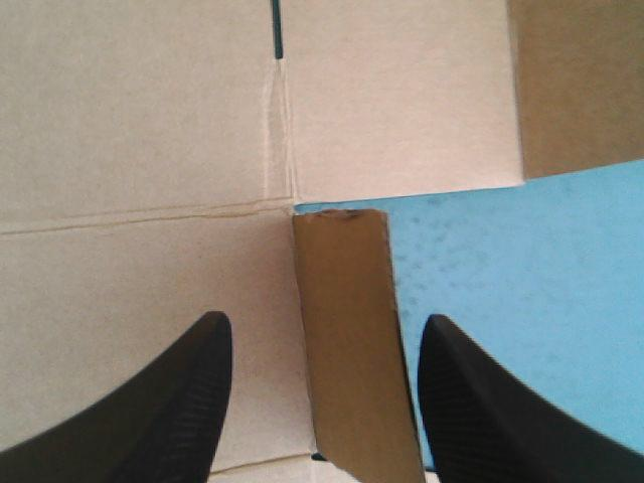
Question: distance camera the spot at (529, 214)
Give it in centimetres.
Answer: The spot at (529, 214) has a depth from the camera of 22.8 centimeters.

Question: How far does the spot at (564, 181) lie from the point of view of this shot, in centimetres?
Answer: Seen from the camera, the spot at (564, 181) lies at a depth of 23.2 centimeters.

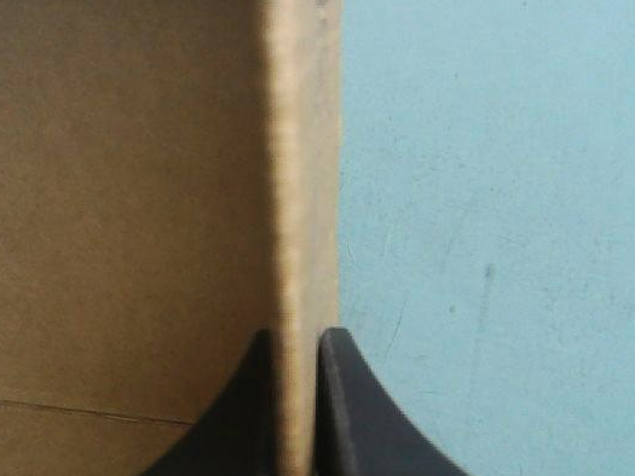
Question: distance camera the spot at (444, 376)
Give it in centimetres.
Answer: The spot at (444, 376) has a depth from the camera of 38.8 centimeters.

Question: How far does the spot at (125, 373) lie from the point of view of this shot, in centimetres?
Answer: Seen from the camera, the spot at (125, 373) lies at a depth of 18.6 centimeters.

